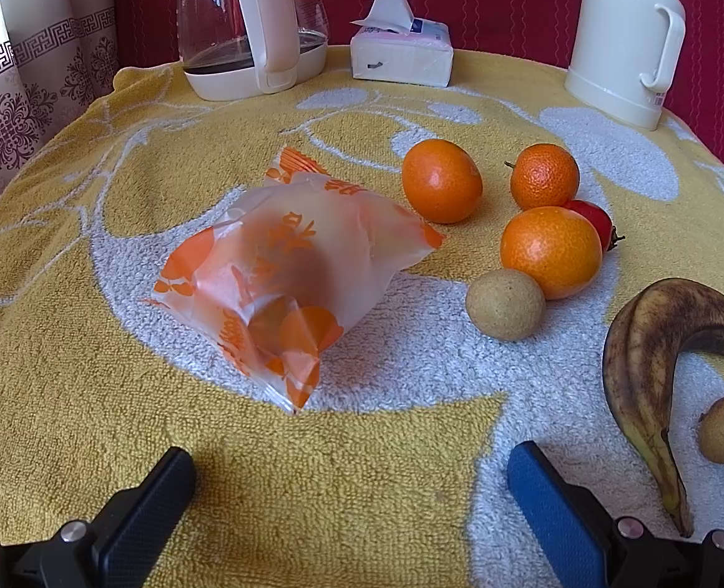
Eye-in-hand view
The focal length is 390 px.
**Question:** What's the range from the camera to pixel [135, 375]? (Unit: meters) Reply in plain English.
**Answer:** From the lens, pixel [135, 375] is about 0.123 m away.

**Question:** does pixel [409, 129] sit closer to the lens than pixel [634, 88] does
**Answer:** Yes

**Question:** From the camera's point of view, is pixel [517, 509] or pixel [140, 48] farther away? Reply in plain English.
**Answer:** Ranking pixel [140, 48] and pixel [517, 509] by depth, the farther comes out as pixel [140, 48].

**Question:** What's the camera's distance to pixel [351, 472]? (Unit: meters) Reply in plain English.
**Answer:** Pixel [351, 472] has a depth from the camera of 0.102 m.

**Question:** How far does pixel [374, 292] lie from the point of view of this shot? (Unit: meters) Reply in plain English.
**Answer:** Pixel [374, 292] appears at a camera distance of 0.122 m.

